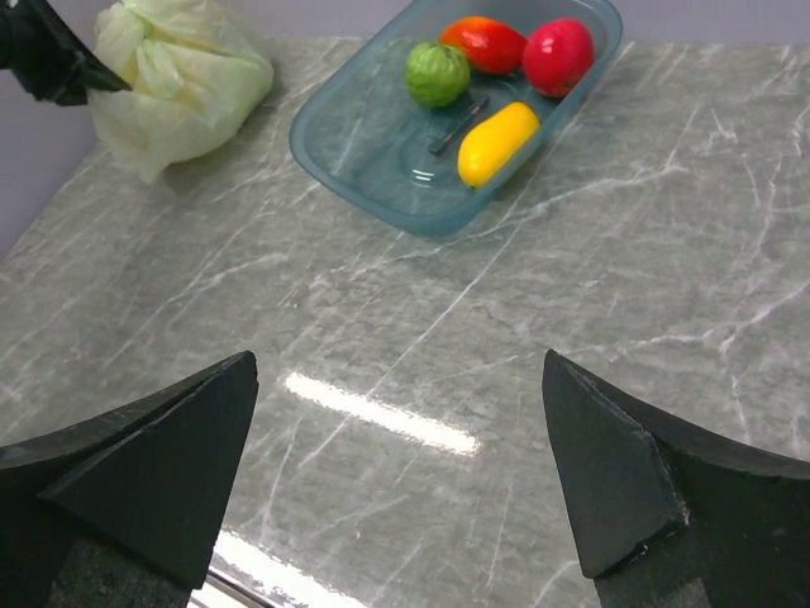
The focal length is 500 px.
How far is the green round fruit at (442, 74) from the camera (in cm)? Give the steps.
Physical size ~ 7.4 cm
Edge pixels: (406, 74), (470, 74)
Apparent size = 470 - 406 = 64 px
Depth = focal length * physical size / apparent size = 500 * 7.4 / 64 = 57.8 cm
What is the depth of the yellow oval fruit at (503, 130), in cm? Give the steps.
Physical size ~ 10.6 cm
Edge pixels: (460, 174), (528, 106)
Apparent size = sqrt((528 - 460)**2 + (174 - 106)**2) = 96 px
Depth = focal length * physical size / apparent size = 500 * 10.6 / 96 = 55.2 cm
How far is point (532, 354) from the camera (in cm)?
45.3
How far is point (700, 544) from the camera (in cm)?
6.6
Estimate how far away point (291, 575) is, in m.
0.415
